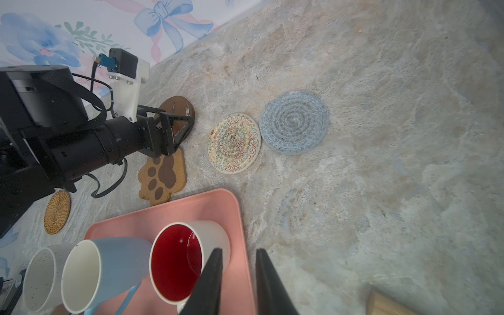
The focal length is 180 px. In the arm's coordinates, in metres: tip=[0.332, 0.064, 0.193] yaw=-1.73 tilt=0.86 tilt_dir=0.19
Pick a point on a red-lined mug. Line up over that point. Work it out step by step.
Red-lined mug: pixel (177, 262)
Where the gripper would land: (288, 236)
Offset right in the picture ≈ -0.163 m
Offset up in the picture ≈ -0.037 m
Picture right, in the arm's axes = (cos(yaw), sin(yaw)) = (cos(-1.73), sin(-1.73)) = (-0.159, -0.987)
Picture up, in the arm's axes = (-sin(yaw), cos(yaw)) = (0.987, -0.159)
Move = offset right × picture right + offset up × picture up = -0.163 × (-0.159, -0.987) + (-0.037) × (0.987, -0.159) = (-0.011, 0.167) m
New position = tip + move = (0.332, 0.064) + (-0.011, 0.167) = (0.321, 0.231) m
Length of the move = √((-0.011)² + 0.167²) = 0.167 m
Lined up already (within 0.02 m)? 0.167 ≥ 0.02, so no
